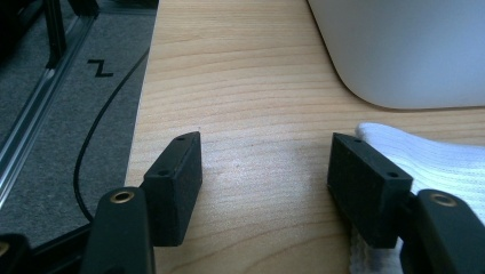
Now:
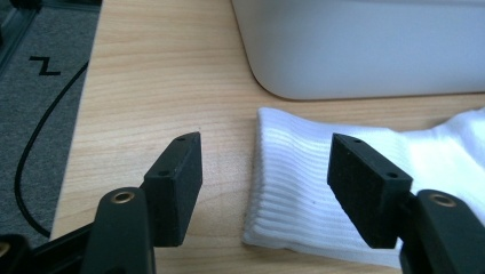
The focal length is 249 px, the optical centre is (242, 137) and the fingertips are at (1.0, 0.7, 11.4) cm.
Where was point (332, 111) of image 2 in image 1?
[447, 124]
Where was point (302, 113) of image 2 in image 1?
[407, 127]
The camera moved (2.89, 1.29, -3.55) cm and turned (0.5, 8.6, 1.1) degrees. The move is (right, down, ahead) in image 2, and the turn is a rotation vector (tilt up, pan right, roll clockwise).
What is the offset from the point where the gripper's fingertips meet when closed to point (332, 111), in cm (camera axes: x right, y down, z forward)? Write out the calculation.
Same point in image 1: (447, 124)
Lens distortion: small
Corrected for the turn = (447, 124) rotated by (-0.5, -8.6, -1.1) degrees = (391, 124)
Shift in x = 391 - 332 = 59 px
Pixels from centre = 391 - 242 = 149 px
Depth = (focal length · move right - pixels from centre · move ahead) / shift = (249 · 2.89 - 149 · (-3.55)) / 59 = (719.61 - (-528.95)) / 59 = 1248.56 / 59 = 21.2 cm
Right of the camera = (x - centre x) · depth / focal length = (332 - 242) · 21.2 / 249 = 7.7 cm
Down from the camera = (y - centre y) · depth / focal length = (111 - 137) · 21.2 / 249 = -2.2 cm
From the fingertips = (right, down, depth) - fingertips = (7.7, -2.2, 21.2) - (1.0, 0.7, 11.4) = (6.7, -2.9, 9.8) cm
Between the fingers? no
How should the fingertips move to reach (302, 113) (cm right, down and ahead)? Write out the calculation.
Same point in image 1: (407, 127)
Lens distortion: small
Corrected for the turn = (407, 127) rotated by (-0.5, -8.6, -1.1) degrees = (358, 127)
Shift in x = 358 - 302 = 56 px
Pixels from centre = 358 - 242 = 116 px
Depth = (focal length · move right - pixels from centre · move ahead) / shift = (249 · 2.89 - 116 · (-3.55)) / 56 = (719.61 - (-411.8)) / 56 = 1131.41 / 56 = 20.2 cm
Right of the camera = (x - centre x) · depth / focal length = (302 - 242) · 20.2 / 249 = 4.9 cm
Down from the camera = (y - centre y) · depth / focal length = (113 - 137) · 20.2 / 249 = -1.9 cm
From the fingertips = (right, down, depth) - fingertips = (4.9, -1.9, 20.2) - (1.0, 0.7, 11.4) = (3.9, -2.6, 8.8) cm
Between the fingers? no
